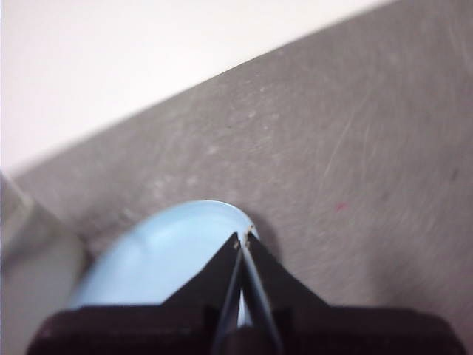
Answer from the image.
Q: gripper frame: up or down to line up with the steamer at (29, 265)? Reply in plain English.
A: In the end effector's frame, pointing straight at the steamer at (29, 265) requires the gripper to move down.
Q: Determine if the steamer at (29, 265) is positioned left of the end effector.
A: yes
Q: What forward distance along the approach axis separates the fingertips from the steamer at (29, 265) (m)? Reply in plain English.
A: In the gripper's forward direction, the gap from the tips to the steamer at (29, 265) measures 0.132 meters.
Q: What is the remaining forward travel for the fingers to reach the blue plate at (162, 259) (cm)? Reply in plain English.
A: Ignoring sideways offset, the blue plate at (162, 259) is ahead of the fingertips along the gripper's axis by 17.4 centimeters.
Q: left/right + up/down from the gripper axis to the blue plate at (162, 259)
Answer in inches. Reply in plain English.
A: The alignment correction needed for the blue plate at (162, 259) in the gripper's frame is 3.2 inches left and 5.2 inches down.
